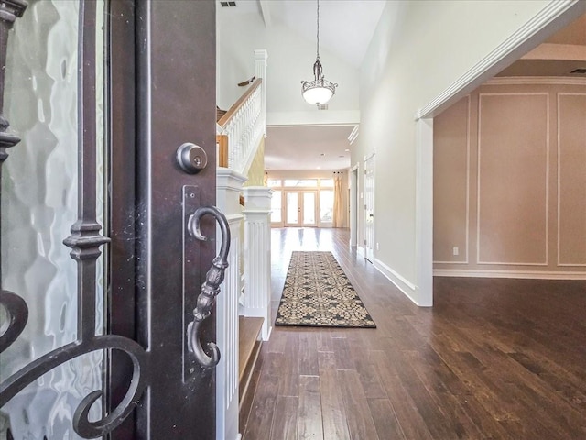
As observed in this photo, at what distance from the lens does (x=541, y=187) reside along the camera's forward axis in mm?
4113

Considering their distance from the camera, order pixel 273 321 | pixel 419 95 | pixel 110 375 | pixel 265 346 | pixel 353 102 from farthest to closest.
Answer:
pixel 353 102, pixel 419 95, pixel 273 321, pixel 265 346, pixel 110 375

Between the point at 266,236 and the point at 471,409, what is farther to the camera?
the point at 266,236

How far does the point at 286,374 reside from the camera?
177 centimetres

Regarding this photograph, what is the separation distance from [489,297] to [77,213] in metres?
4.09

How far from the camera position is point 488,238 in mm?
4215

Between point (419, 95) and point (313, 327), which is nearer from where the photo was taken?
point (313, 327)

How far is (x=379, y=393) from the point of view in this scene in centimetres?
159

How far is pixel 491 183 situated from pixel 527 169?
1.86 feet

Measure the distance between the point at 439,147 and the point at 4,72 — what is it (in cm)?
481

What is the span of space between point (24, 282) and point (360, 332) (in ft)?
7.94

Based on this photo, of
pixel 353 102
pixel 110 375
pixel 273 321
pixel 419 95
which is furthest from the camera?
pixel 353 102

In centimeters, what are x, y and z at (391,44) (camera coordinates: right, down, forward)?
(147, -263, 402)

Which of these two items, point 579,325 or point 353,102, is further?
point 353,102

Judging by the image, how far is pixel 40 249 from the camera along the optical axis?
32cm

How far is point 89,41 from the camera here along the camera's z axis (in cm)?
32

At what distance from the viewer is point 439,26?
2.66m

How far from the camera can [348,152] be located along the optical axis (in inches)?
376

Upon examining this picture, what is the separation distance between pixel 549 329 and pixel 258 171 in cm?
398

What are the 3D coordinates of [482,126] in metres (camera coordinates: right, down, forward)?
(2.94, -1.45, 4.16)

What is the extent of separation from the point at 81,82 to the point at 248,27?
707cm

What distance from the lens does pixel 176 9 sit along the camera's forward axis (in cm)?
40

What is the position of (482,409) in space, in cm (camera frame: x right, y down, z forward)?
(104, 104, 147)
